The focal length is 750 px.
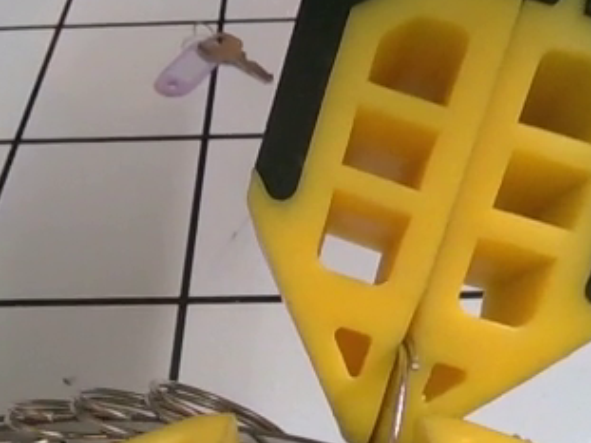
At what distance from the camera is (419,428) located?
0.088 m

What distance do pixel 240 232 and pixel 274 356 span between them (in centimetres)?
6.6

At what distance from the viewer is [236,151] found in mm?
383

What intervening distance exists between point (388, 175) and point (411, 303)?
0.068 ft

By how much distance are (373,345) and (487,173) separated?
2.7 centimetres

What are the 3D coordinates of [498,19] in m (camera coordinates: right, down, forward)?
(0.025, -0.025, 0.092)

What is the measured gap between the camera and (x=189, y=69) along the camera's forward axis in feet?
1.398

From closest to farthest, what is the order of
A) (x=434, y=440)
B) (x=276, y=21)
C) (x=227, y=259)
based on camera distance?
(x=434, y=440)
(x=227, y=259)
(x=276, y=21)

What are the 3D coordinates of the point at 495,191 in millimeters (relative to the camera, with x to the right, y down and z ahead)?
(25, -4, 95)

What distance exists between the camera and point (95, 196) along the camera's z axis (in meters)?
0.369

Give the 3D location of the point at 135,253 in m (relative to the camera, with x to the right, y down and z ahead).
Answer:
(-0.072, 0.014, 0.346)

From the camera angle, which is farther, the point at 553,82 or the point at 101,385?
the point at 101,385

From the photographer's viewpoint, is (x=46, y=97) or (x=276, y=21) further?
(x=276, y=21)

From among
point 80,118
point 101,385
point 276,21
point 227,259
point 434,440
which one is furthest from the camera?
point 276,21

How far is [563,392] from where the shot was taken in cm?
29.2

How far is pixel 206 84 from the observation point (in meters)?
0.417

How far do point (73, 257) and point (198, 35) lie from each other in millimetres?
168

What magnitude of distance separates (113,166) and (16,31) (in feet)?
0.466

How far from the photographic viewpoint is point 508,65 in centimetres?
9.3

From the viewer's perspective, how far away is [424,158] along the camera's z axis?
97mm

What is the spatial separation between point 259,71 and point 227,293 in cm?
14.6

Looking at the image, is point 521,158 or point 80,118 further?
point 80,118

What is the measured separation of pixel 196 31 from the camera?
449mm
